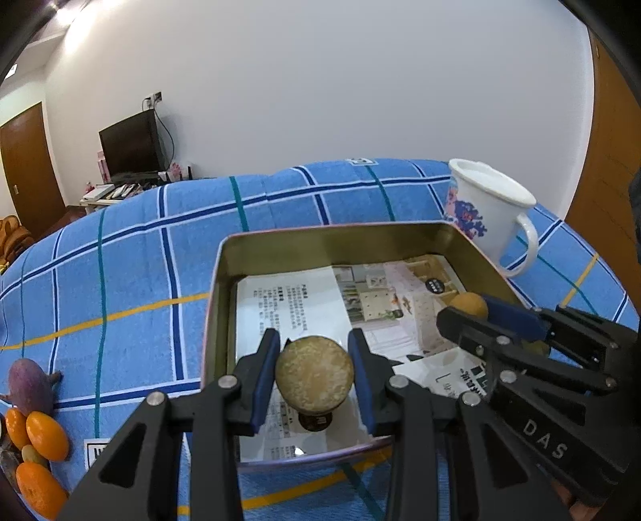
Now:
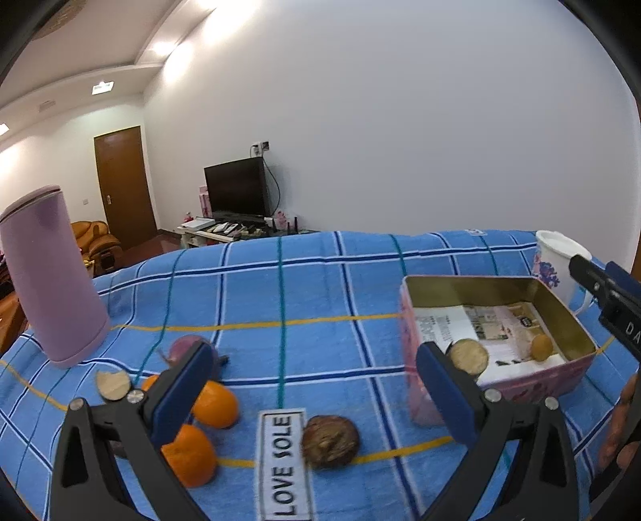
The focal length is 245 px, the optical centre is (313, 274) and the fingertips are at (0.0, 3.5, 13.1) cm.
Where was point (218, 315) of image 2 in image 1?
[55, 319]
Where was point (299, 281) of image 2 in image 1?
[117, 261]
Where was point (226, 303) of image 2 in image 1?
[60, 304]
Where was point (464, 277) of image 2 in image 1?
[331, 227]
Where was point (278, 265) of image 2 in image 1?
[98, 245]
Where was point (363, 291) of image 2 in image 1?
[188, 261]
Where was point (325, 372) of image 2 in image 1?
[135, 388]
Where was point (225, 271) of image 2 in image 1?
[56, 264]
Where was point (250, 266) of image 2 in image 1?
[76, 252]
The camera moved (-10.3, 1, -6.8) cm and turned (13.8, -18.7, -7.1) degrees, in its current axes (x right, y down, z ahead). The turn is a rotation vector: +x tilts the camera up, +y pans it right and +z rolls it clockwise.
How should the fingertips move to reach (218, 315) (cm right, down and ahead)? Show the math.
Match in image 1: (55, 319)
Lens distortion: too large to triangulate
Depth by eye ≈ 27.7 cm
Right of the camera ≈ -11.6 cm
Down from the camera ≈ 5.0 cm
From the fingertips = (right, down, depth) − fingertips = (-11.6, 5.0, 27.7) − (0.0, 3.5, 13.1) = (-11.6, 1.5, 14.6) cm
Would closing now pinch that exact spot? no
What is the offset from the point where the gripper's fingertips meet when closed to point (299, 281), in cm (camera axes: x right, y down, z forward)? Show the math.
Match in image 1: (117, 261)
Lens distortion: too large to triangulate
Depth by eye ≈ 29.8 cm
Right of the camera = (x − centre x) × depth / focal length = (299 − 313) × 29.8 / 245 = -1.7 cm
Down from the camera = (y − centre y) × depth / focal length = (281 − 274) × 29.8 / 245 = 0.9 cm
From the fingertips = (right, down, depth) − fingertips = (-1.7, 0.9, 29.8) − (0.0, 3.5, 13.1) = (-1.7, -2.6, 16.7) cm
Would closing now pinch that exact spot? no
